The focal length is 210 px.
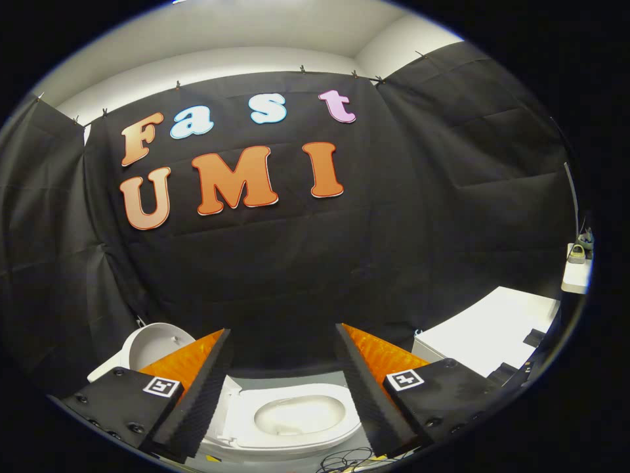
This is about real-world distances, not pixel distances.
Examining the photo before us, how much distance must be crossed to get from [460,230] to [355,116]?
39.05 inches

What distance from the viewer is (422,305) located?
1.128 meters

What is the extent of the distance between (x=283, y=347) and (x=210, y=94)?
5.923 feet

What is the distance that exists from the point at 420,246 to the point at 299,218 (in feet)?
2.340

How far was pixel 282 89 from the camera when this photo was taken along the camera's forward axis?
1.031m

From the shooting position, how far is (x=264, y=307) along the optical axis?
1.013 m

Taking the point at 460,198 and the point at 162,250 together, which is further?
the point at 460,198

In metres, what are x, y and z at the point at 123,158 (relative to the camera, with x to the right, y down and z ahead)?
(-1.084, -0.556, 0.798)

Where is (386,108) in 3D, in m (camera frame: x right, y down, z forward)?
(0.534, -1.009, 1.173)

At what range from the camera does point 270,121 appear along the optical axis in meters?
1.008

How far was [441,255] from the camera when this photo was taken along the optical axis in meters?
1.106

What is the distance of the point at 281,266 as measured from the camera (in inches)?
39.91

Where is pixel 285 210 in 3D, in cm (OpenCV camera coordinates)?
(-14.0, -14.3, 101.7)

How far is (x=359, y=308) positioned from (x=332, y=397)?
0.633 metres

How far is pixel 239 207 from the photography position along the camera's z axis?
37.96 inches

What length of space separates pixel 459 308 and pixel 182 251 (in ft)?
5.376

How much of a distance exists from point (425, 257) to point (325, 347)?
2.697 feet

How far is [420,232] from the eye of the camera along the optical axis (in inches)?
44.72

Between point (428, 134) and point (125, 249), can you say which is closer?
point (125, 249)

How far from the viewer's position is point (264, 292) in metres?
1.006

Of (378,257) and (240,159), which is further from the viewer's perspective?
(378,257)
